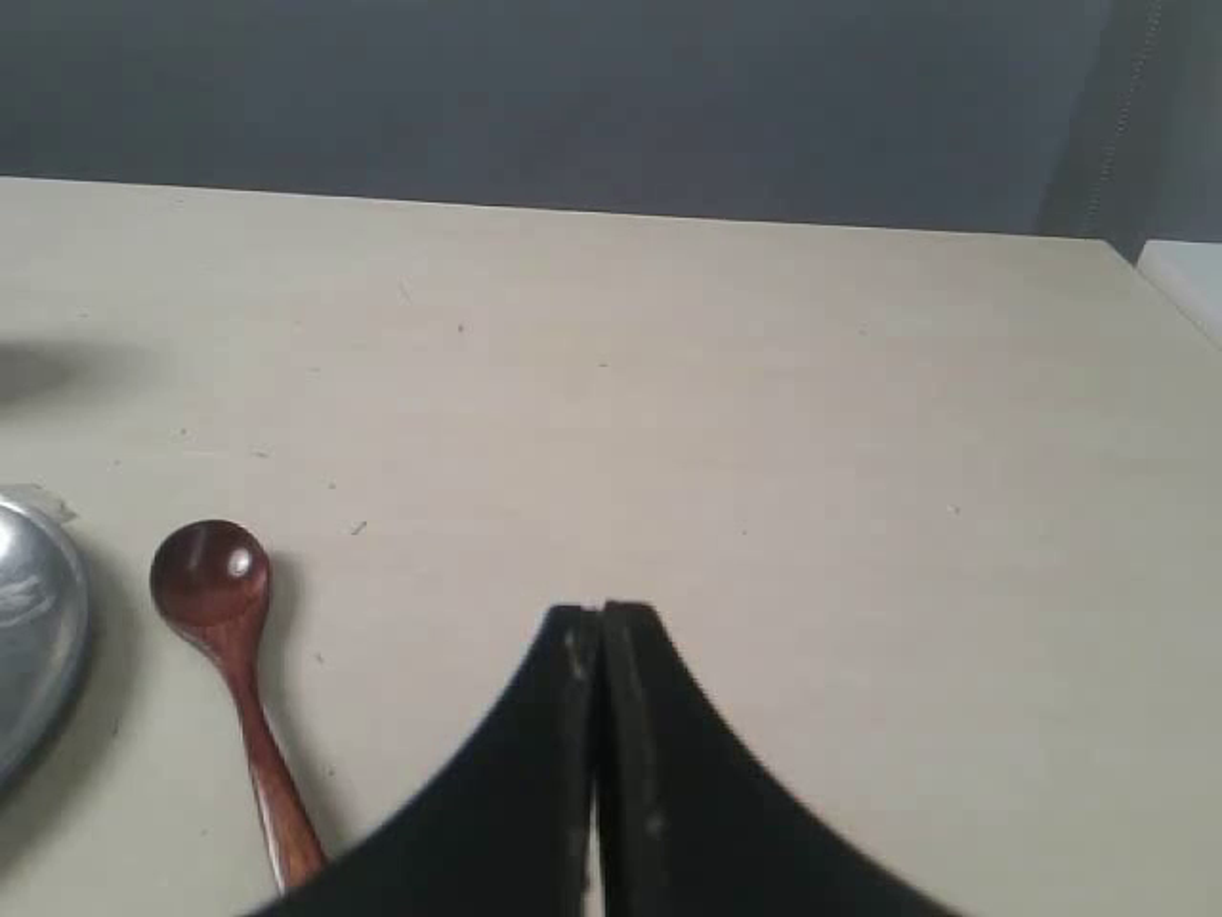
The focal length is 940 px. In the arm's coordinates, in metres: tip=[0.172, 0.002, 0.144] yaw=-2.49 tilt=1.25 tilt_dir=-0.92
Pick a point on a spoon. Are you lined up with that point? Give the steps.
Spoon: at (210, 577)
Where the gripper would land if lowered straight down: below the picture
Gap right in the picture ≈ -0.137 m
Gap up in the picture ≈ 0.159 m
Picture right, in the arm's axes = (cos(yaw), sin(yaw)) = (cos(-2.49), sin(-2.49)) = (-0.795, -0.606)
Picture up, in the arm's axes = (-sin(yaw), cos(yaw)) = (0.606, -0.795)
Move = gap right × picture right + gap up × picture up = -0.137 × (-0.795, -0.606) + 0.159 × (0.606, -0.795) = (0.205, -0.043) m
Goal = tip + move = (0.172, 0.002) + (0.205, -0.043) = (0.377, -0.041) m
Distance to move = √(0.205² + (-0.043)²) = 0.209 m
Lined up (within 0.02 m)? 0.209 ≥ 0.02, so no
